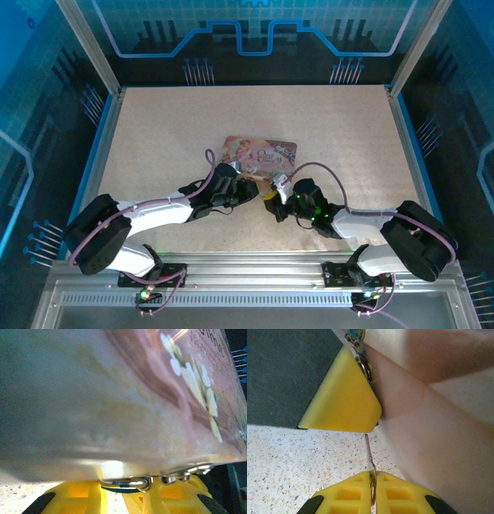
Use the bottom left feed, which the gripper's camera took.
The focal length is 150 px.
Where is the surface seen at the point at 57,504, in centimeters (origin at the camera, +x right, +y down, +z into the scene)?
(-2.4, 3.1, 5.5)

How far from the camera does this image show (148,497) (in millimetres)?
63

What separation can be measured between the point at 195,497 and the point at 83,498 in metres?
0.045

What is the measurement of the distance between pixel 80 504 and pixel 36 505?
0.016 m

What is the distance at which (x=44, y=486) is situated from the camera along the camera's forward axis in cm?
13.6

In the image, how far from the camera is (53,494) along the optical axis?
0.061m

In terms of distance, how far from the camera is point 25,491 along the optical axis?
0.411 feet

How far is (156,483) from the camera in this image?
7.1 centimetres

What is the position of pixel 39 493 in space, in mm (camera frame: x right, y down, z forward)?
(-75, 65, 133)

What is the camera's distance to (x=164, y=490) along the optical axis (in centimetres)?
6.8

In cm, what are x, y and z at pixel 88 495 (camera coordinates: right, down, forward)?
(-1.5, 3.2, 6.4)

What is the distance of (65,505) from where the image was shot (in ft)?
0.178

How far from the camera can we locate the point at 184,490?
64mm

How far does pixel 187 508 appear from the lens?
2.09 inches
